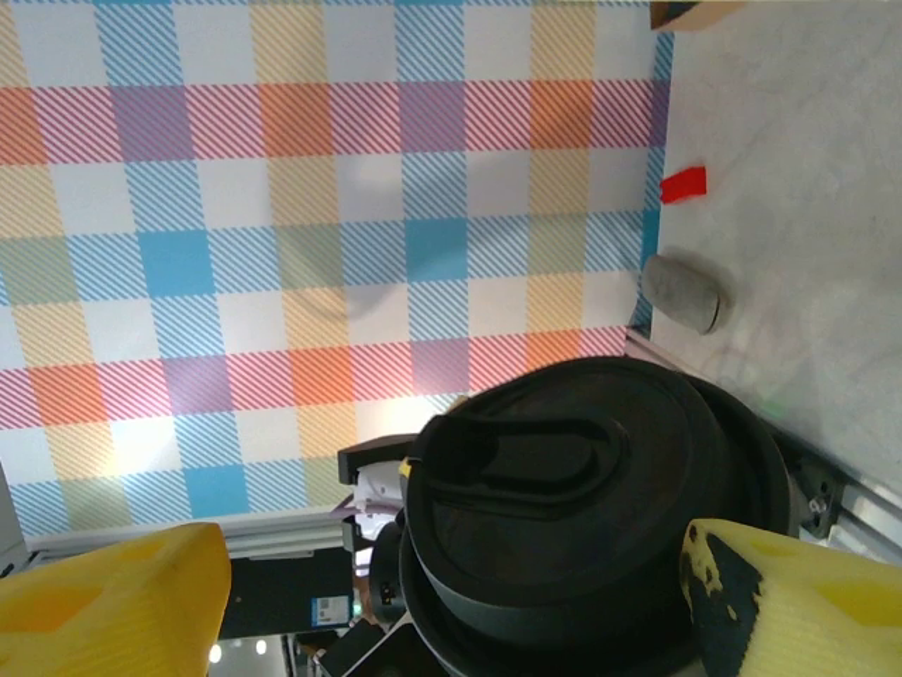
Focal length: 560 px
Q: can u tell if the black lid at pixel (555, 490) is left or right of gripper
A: right
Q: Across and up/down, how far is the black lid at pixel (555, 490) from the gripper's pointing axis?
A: 2.8 cm to the right, 3.0 cm down
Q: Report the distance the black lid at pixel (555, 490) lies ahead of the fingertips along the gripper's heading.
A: 4.9 cm
